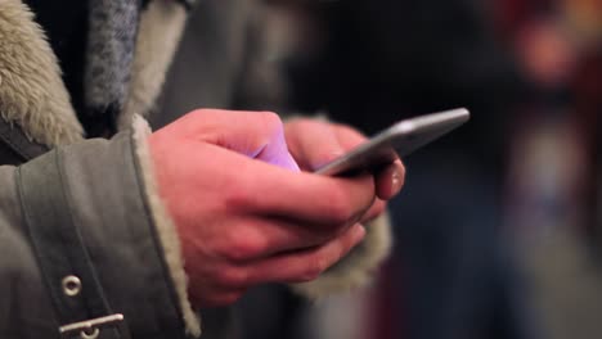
Camera distance of the smartphone? Reply in plain English.
Around 68.7 cm.
dist point (89, 245) to the smartphone near (395, 143)? Reply in plain English.
About 17.1 cm, straight-line.
closer one? point (207, 25) / point (95, 257)
Reply in plain English.
Point (95, 257) is closer to the camera.
How far does point (26, 224) lie from the point of view of this shot? Reply in plain English.
71.6 cm from the camera.
Tell me how far into the scene point (89, 245) sits, measured from the camera. Reply in plain English.
About 71.4 cm from the camera.
Let me check the distance from point (207, 25) to point (95, 257). Reply in plain English.
Approximately 31.5 cm.
